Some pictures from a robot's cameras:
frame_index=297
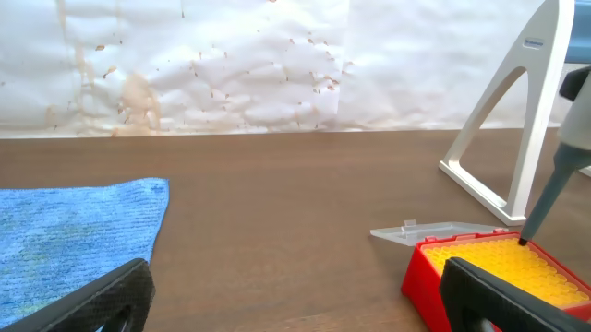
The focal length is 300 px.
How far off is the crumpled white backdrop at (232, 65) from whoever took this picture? Approximately 55.8 cm.
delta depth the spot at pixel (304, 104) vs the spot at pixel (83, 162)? Something like 14.5 cm.
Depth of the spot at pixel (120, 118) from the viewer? That's 55.6 cm.
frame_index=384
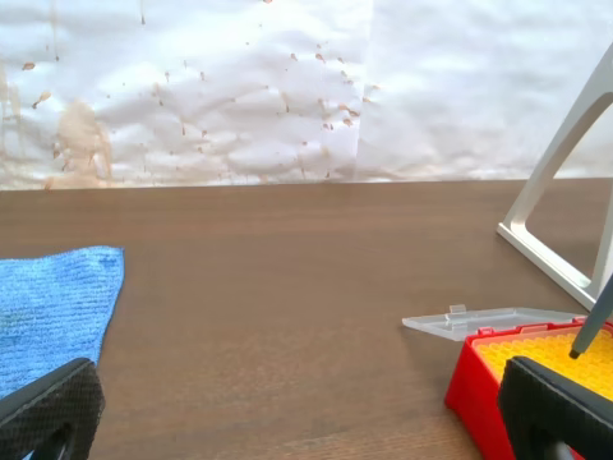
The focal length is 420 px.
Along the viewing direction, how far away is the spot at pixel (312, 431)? 27.6 cm.
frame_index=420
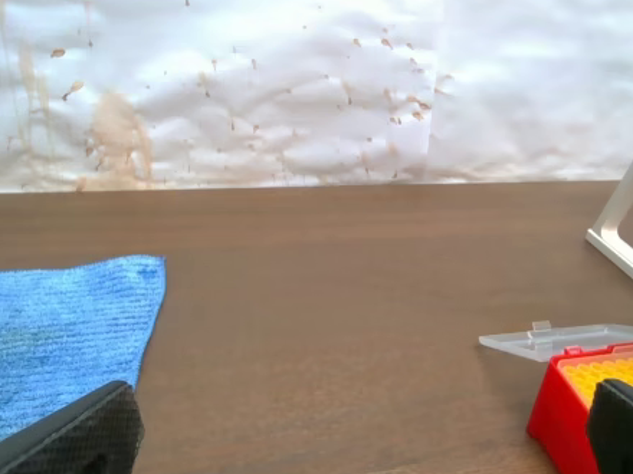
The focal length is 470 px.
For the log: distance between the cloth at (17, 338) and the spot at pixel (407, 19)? Straight line: 51.1 cm.
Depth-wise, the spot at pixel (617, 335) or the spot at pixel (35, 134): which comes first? The spot at pixel (617, 335) is closer to the camera.
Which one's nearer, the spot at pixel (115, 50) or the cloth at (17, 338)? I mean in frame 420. The cloth at (17, 338) is in front.
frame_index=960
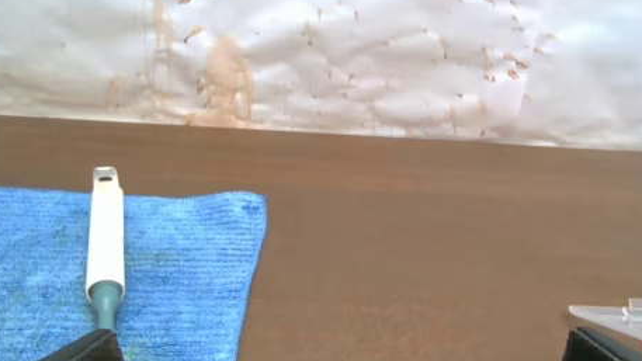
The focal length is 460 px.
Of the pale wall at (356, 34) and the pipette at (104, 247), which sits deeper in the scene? The pale wall, it's more distant.
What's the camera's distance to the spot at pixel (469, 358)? The depth is 30.5 cm.
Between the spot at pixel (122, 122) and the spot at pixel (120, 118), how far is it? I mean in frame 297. About 0.7 cm apart.
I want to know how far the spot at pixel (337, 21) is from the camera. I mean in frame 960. I'd estimate 56.4 cm.
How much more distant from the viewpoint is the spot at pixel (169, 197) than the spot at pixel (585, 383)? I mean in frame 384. The gap is 30.2 cm.
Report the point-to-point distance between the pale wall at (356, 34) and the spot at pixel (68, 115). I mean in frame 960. 39.9 cm or so.
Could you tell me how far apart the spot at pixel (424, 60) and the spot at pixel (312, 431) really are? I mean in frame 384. Roughly 53.5 cm in a straight line.
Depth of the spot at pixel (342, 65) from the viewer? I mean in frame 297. Approximately 60.3 cm.
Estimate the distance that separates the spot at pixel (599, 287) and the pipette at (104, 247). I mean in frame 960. Best guess: 39.6 cm.
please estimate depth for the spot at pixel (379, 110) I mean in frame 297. Roughly 66.5 cm.
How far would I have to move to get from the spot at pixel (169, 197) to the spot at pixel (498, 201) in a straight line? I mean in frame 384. Approximately 49.0 cm.
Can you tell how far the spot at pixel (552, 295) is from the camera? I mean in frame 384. Close to 43.7 cm.
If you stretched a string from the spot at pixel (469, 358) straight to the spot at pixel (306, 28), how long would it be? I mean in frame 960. Close to 42.3 cm.
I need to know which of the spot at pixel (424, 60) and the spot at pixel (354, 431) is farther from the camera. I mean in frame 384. I'd go with the spot at pixel (424, 60).
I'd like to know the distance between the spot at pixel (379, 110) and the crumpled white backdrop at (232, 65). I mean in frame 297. 33.0 cm
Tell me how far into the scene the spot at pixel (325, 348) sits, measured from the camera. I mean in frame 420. The camera is 35.9 cm from the spot at pixel (325, 348).
